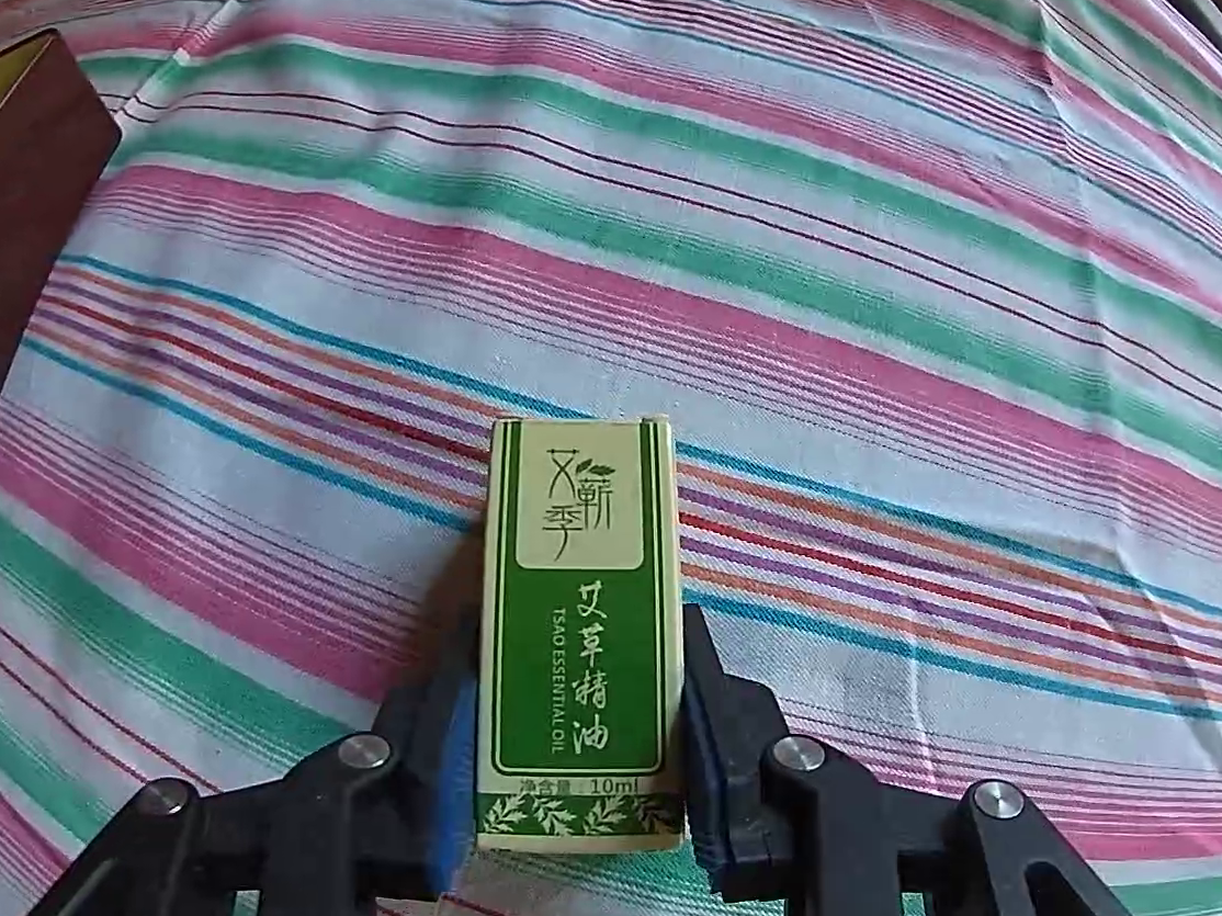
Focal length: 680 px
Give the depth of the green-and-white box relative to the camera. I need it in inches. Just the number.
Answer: 3.8
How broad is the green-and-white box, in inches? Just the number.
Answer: 1.2
